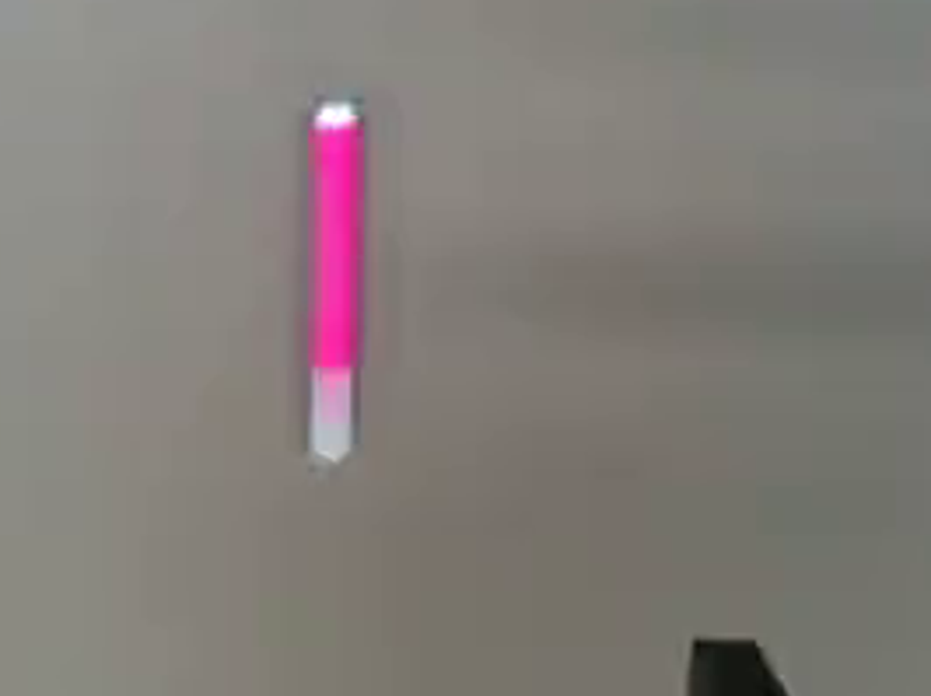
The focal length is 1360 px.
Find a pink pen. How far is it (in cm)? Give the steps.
Position in the image: (334, 281)
Edges: (334, 463), (338, 103)
Apparent size = sqrt((338 - 334)^2 + (463 - 103)^2) = 360 px
True size: about 13.5 cm
Depth = focal length * true size / apparent size = 1360 * 13.5 / 360 = 51.0 cm
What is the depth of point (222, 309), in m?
0.505
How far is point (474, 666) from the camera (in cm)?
53.9
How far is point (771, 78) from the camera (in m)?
0.483
